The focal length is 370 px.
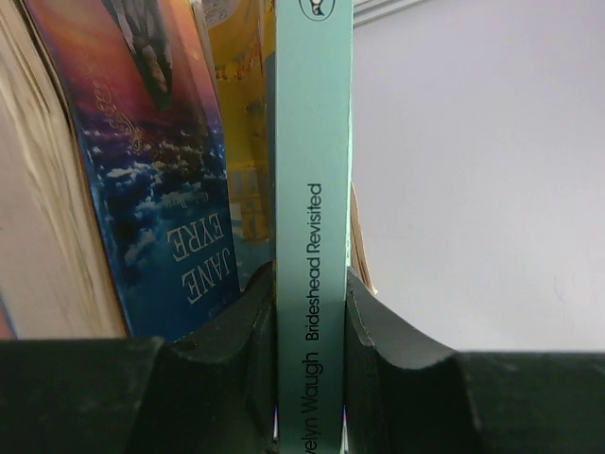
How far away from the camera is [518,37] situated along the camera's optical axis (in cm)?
66.2

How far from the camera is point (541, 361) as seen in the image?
0.107 ft

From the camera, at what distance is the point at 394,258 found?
799 millimetres

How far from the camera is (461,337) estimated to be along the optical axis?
0.804 m

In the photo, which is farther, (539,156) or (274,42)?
(539,156)

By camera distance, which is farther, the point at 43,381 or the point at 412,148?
the point at 412,148

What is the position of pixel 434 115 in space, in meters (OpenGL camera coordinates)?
(0.249, 0.219, -0.720)

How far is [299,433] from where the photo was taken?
0.361ft

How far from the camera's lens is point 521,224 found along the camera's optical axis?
0.729 metres

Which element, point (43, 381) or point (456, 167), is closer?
point (43, 381)

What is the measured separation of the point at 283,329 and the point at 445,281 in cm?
75.1

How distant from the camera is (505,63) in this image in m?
0.675

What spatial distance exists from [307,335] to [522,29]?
778 mm

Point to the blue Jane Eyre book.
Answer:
(175, 227)

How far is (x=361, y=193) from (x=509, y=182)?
29.0cm

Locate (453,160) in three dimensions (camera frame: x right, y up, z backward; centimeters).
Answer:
(29.0, 13.4, -73.1)

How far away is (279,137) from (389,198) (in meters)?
0.703

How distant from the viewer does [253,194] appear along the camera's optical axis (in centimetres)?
15.7
